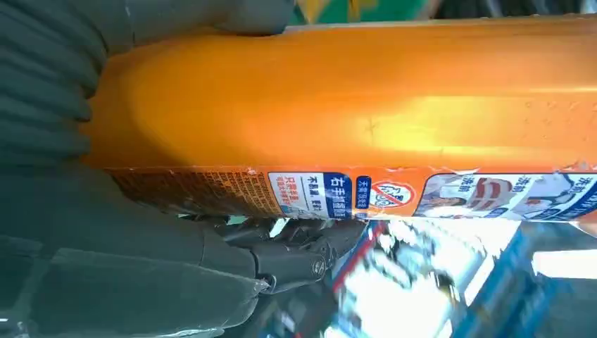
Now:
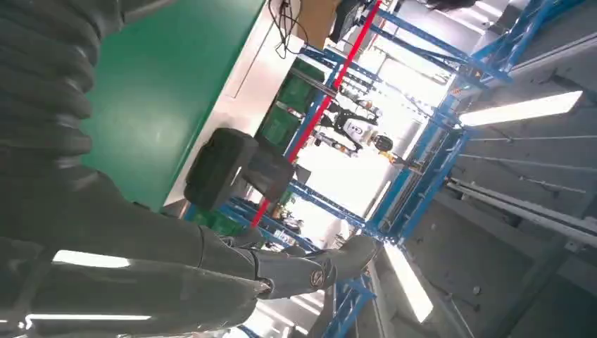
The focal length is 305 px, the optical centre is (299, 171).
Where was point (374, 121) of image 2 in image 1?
[431, 253]
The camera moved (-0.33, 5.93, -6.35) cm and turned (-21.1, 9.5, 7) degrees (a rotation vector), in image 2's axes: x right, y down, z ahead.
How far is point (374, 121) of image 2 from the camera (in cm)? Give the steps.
Match in image 1: (431, 253)
Lens distortion: small
Corrected for the turn = (431, 253) rotated by (21.1, -9.5, -7) degrees = (374, 125)
Disparity in y = 125 - 121 = 4 px, too small to triangulate
Depth by eye ≈ 309.5 cm
